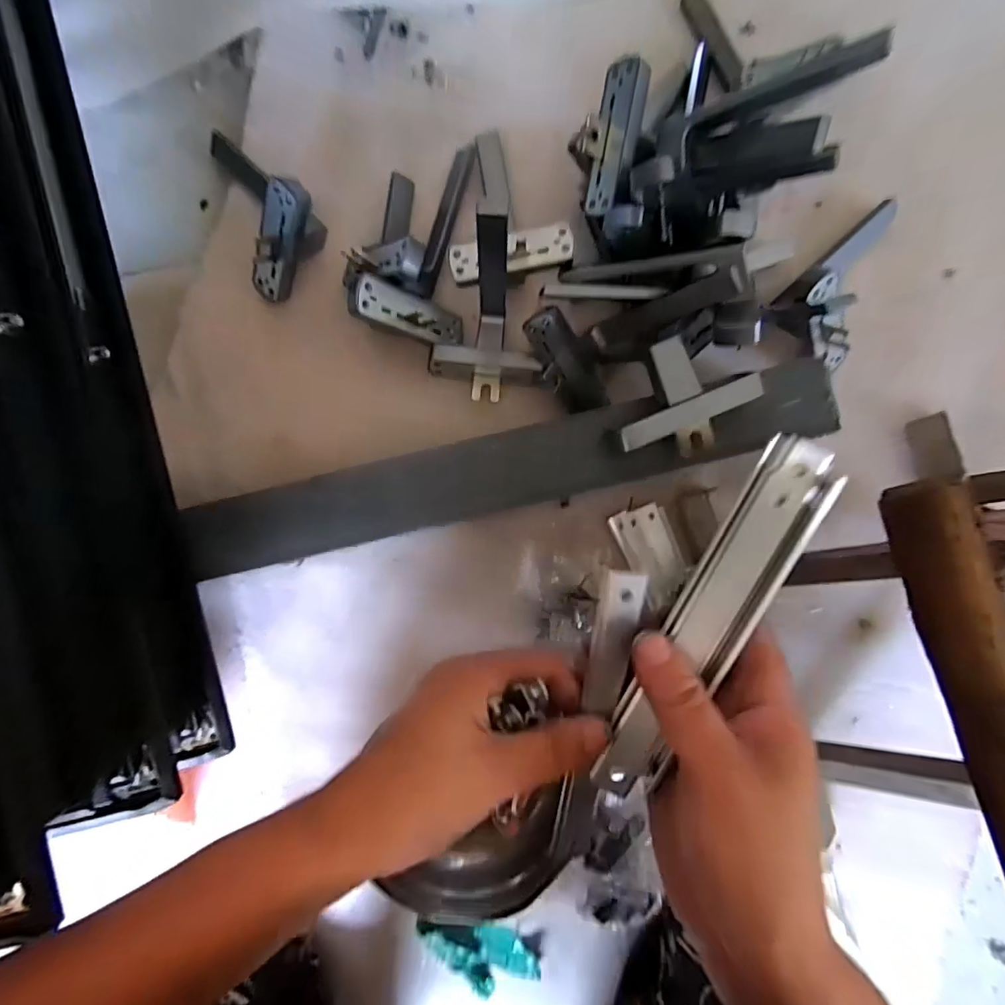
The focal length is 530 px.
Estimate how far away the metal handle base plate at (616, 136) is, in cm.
39.0
